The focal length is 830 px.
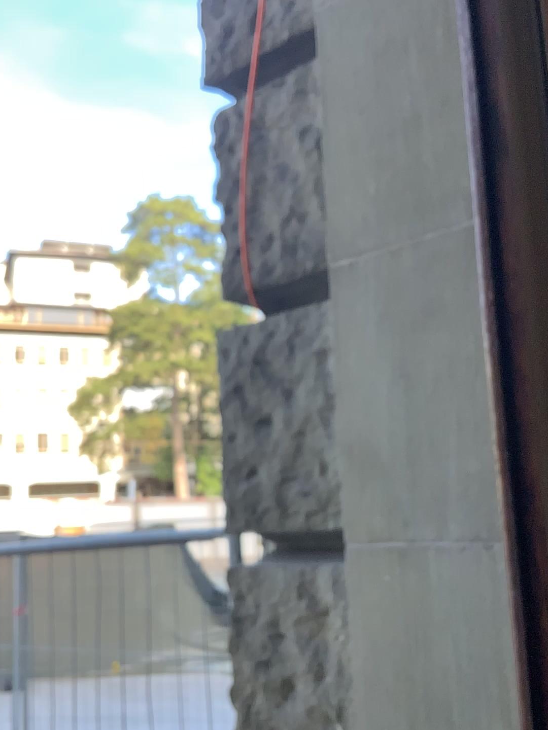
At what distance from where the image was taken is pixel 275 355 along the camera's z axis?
5.54ft

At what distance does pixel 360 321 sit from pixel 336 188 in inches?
10.4

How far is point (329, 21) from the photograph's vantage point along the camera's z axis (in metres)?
1.61

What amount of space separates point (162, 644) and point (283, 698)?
73 centimetres

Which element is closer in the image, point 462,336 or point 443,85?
point 462,336

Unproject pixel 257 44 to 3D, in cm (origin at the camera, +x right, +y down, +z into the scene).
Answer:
(-4, -70, 184)

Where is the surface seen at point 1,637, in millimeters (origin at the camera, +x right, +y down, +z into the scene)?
(-871, 873, 2621)

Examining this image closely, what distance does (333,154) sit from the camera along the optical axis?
1.56 metres

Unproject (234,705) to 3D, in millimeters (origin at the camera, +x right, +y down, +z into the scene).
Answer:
(-81, 696, 1664)

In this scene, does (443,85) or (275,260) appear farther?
(275,260)

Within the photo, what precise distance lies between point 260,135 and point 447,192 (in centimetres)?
56

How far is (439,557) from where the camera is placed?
1.30 metres

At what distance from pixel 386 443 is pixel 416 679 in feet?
1.25

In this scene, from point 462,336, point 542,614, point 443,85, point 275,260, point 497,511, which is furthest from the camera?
point 275,260

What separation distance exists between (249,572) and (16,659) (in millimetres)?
1211

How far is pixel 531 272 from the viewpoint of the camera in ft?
3.53

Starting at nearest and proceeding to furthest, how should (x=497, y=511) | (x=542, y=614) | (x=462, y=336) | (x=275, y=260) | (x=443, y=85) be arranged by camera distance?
(x=542, y=614) → (x=497, y=511) → (x=462, y=336) → (x=443, y=85) → (x=275, y=260)

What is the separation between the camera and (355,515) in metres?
1.42

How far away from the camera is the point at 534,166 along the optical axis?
3.68ft

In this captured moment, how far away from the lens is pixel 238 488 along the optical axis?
1725 mm

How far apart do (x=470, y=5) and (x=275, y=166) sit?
0.67m

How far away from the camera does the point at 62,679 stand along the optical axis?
7.91ft

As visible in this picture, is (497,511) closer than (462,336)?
Yes
